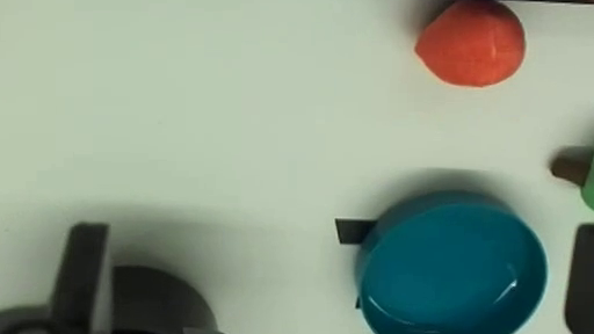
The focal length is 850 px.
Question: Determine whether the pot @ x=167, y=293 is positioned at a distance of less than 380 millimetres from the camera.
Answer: no

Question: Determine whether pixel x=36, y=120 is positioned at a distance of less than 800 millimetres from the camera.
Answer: yes

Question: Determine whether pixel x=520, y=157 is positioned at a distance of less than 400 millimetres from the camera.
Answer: no

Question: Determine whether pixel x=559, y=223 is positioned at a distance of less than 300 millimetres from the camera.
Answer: no

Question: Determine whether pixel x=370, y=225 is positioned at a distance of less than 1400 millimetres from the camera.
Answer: yes

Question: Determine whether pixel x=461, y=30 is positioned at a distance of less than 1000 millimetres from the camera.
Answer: yes

